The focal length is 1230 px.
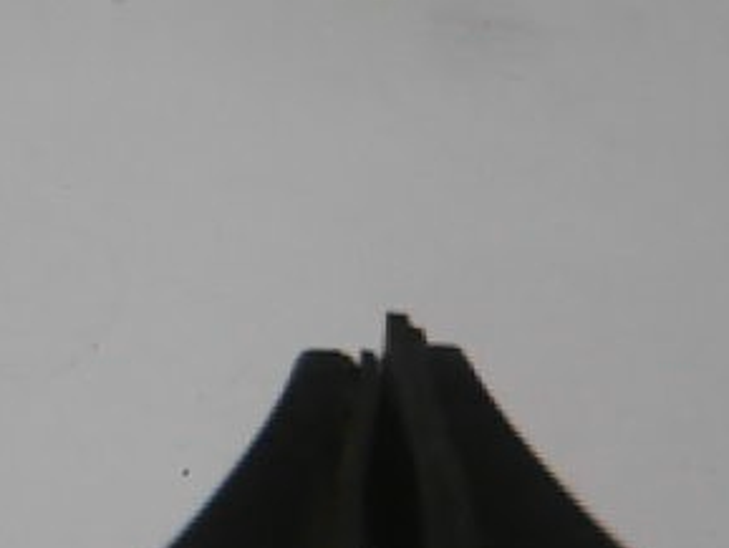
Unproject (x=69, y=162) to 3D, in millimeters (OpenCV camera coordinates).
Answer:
(-94, -35, 393)

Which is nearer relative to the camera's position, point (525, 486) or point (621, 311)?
point (525, 486)

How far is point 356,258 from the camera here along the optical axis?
0.382m

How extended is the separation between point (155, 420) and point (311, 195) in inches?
3.33

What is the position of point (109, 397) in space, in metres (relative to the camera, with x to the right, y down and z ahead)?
(-0.073, 0.035, 0.362)

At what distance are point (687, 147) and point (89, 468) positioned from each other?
0.211m

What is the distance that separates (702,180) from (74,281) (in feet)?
0.655

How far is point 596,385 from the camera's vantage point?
1.203ft

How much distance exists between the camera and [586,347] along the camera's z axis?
0.372 meters

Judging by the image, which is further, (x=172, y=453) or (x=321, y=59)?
(x=321, y=59)

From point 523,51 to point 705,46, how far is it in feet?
0.206

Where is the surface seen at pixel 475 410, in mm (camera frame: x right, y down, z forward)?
(10, 12, 111)

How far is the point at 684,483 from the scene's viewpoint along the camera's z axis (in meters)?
0.355

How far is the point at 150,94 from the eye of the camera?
404 millimetres

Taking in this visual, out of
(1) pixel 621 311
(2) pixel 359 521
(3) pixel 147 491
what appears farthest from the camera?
(1) pixel 621 311

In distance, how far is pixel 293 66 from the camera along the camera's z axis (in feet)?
1.347

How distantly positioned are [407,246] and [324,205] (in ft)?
0.097

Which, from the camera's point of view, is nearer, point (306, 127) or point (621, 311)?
point (621, 311)

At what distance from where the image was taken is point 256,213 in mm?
388

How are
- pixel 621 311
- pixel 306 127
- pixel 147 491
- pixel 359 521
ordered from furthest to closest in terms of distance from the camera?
pixel 306 127
pixel 621 311
pixel 147 491
pixel 359 521

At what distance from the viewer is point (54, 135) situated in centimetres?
39.7

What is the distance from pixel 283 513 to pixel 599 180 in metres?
0.318

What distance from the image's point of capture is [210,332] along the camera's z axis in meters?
0.371
